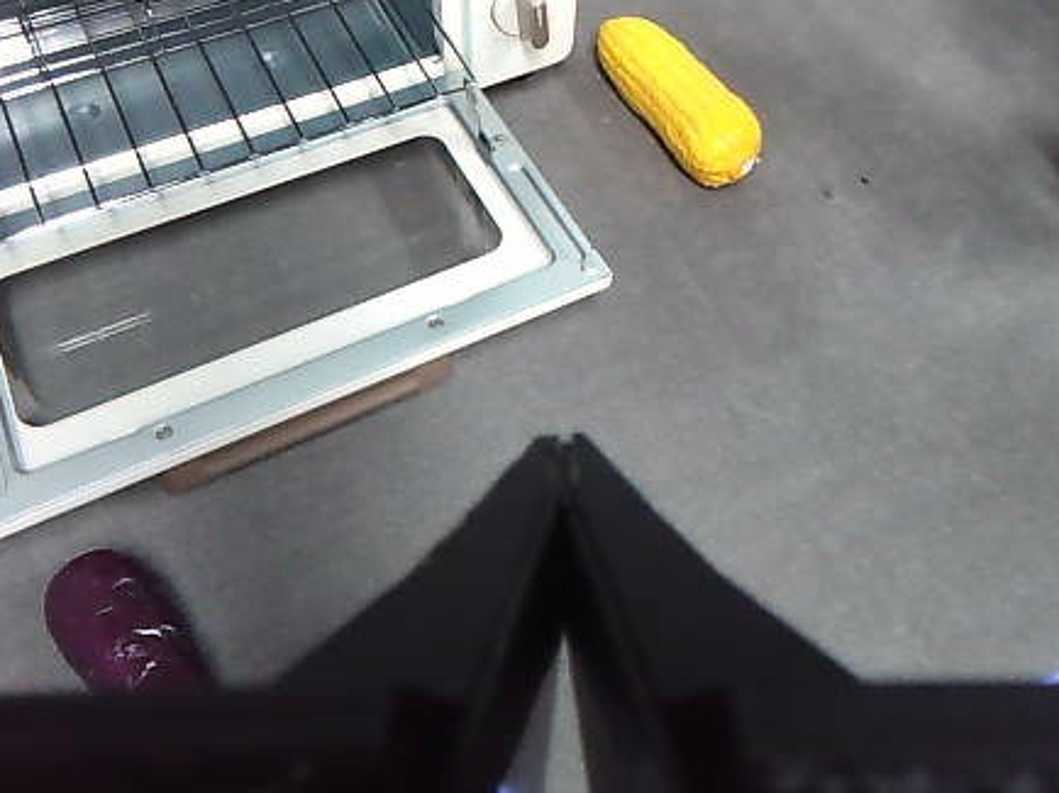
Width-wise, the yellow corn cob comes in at 4.4 cm.
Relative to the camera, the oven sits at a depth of 61.8 cm.
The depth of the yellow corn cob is 58.8 cm.
